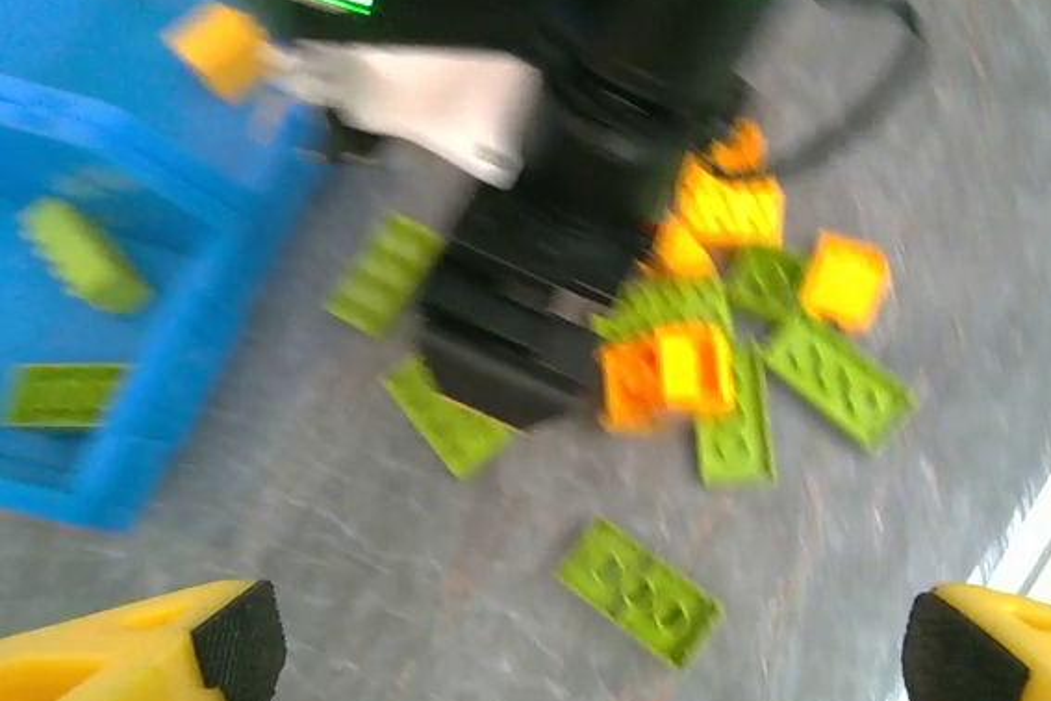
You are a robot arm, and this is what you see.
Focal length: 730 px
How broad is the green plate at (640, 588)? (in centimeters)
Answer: 3.1 cm or so.
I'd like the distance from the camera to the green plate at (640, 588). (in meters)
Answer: I'd estimate 0.302 m.
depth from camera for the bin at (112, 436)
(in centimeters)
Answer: Close to 31.1 cm.
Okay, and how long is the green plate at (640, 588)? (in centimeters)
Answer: About 6.3 cm, I think.
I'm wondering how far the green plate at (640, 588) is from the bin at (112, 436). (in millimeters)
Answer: The distance is about 235 mm.
